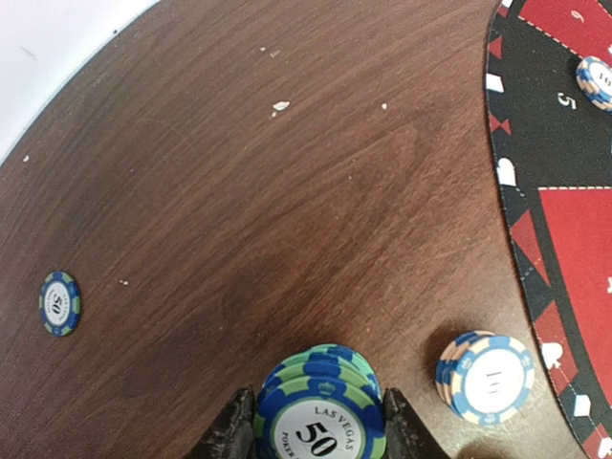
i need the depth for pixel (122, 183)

Looks like 6.5 in.

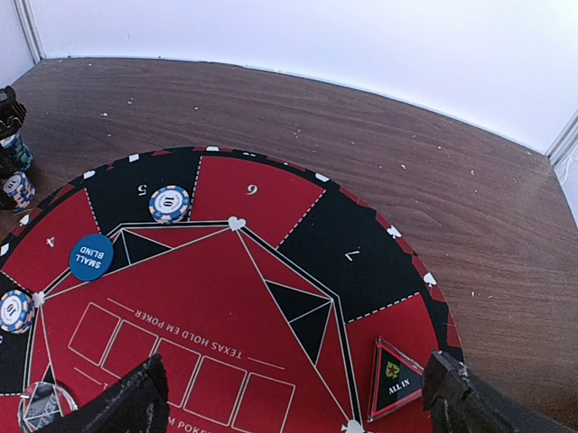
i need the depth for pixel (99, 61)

Looks like 18.3 in.

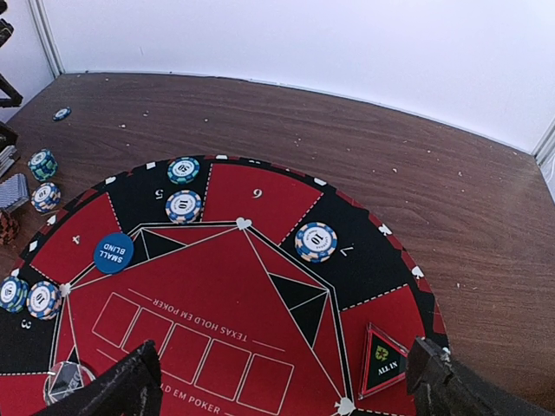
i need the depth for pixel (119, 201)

Looks like 12.4 in.

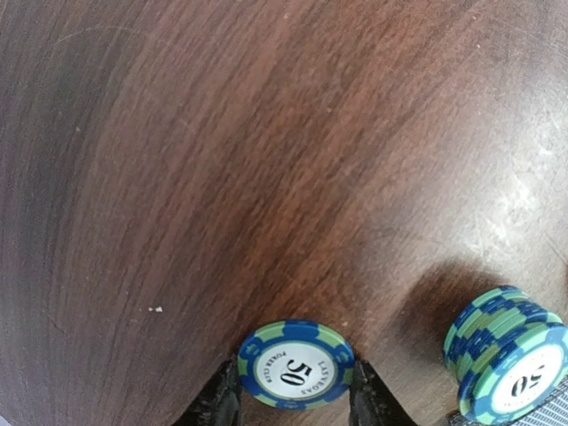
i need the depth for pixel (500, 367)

Looks like 2.4 in.

